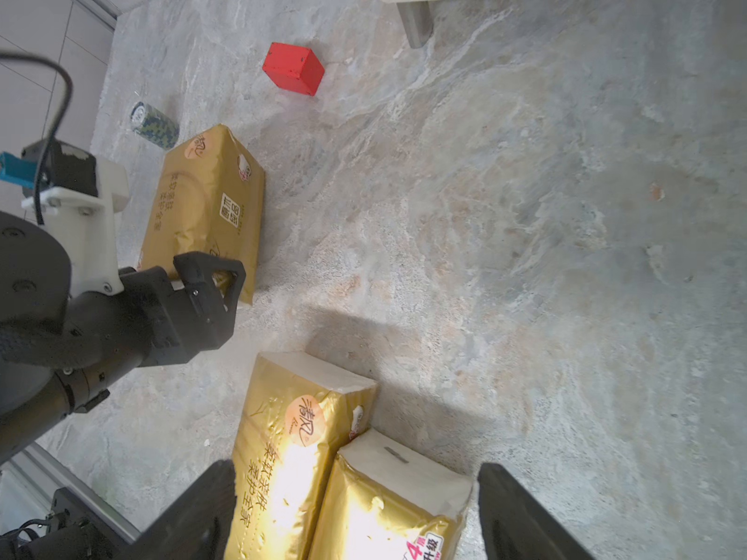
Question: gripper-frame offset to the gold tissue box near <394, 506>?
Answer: Right 2.2cm, down 9.3cm and forward 4.8cm

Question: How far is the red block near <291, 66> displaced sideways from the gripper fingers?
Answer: Left 6.8cm

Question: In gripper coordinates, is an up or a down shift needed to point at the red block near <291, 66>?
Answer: Up

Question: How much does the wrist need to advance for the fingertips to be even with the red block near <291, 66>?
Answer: 32.7cm

